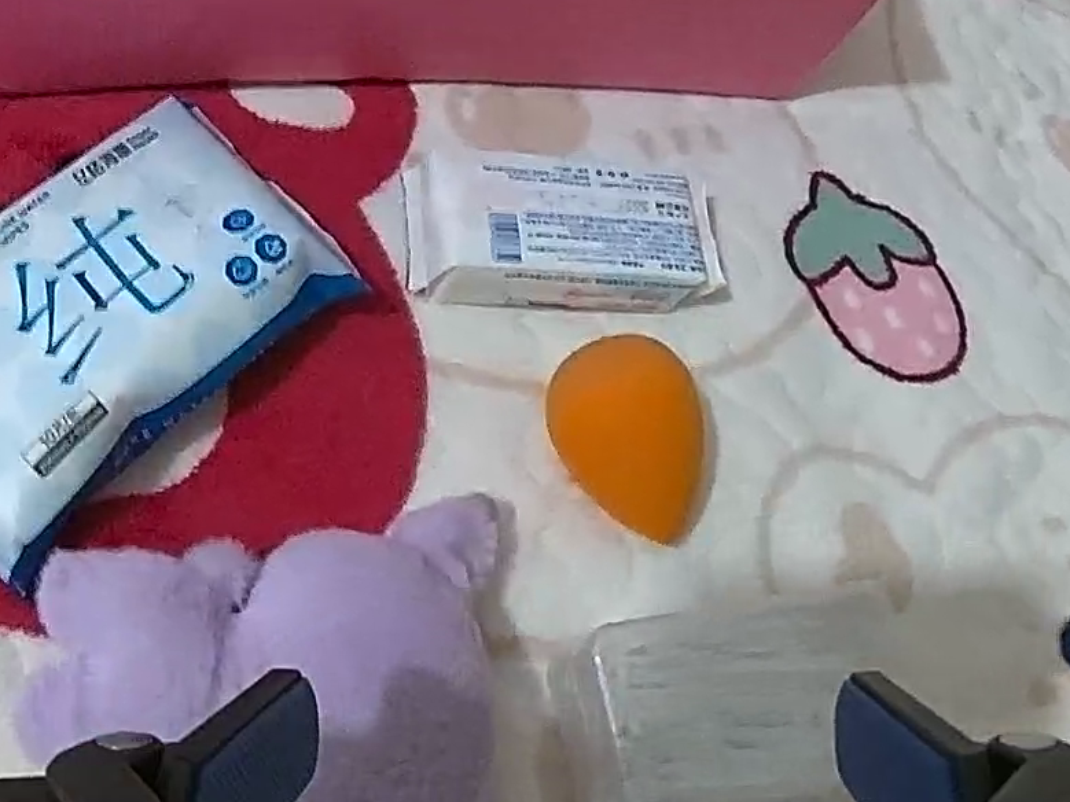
Would pulling the orange egg-shaped sponge toward the purple plush mean dragging it to the right in the image?
no
In standard image pixel coordinates, would the check x(the purple plush) > x(the orange egg-shaped sponge) pass?
no
Cropping away the upper part of the picture bit by bit, which of the orange egg-shaped sponge or the purple plush is the last to remain?
the purple plush
